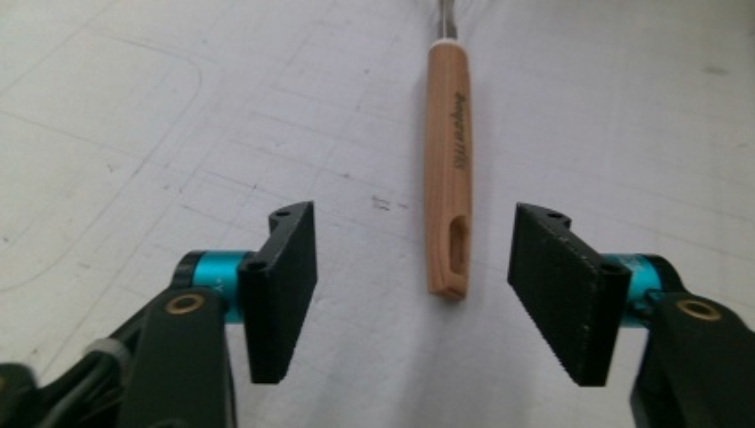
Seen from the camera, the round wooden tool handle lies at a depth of 16 centimetres.
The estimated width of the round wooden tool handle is 2 centimetres.
